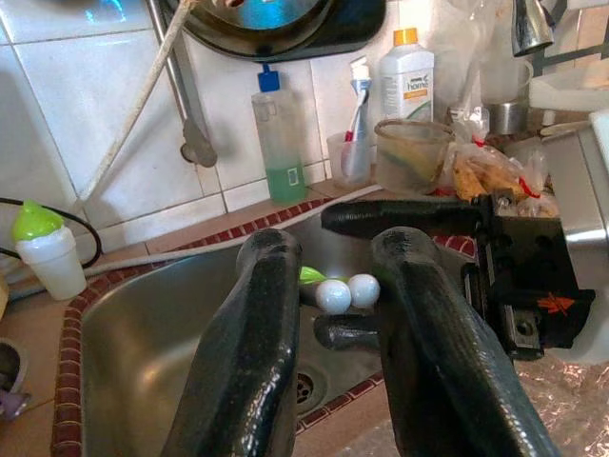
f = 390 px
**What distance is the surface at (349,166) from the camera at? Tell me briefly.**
The camera is 24.5 inches from the surface at (349,166).

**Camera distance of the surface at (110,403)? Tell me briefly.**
15.5 inches from the camera.

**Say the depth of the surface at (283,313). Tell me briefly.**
Maybe 2.6 inches.

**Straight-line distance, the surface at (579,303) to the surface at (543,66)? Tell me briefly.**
Somewhere around 32.6 inches.

